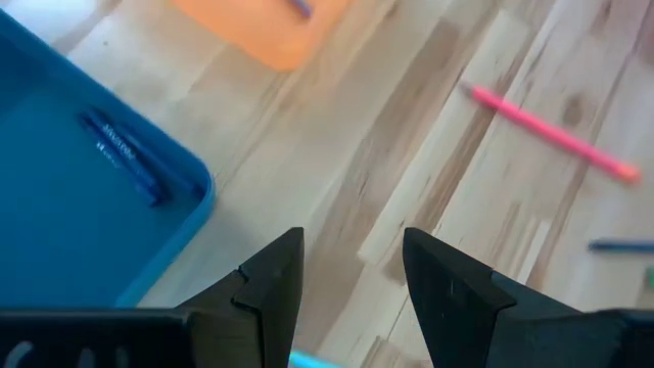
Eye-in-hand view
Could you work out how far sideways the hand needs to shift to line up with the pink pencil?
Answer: right by 263 millimeters
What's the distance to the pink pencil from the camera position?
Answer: 300 millimeters
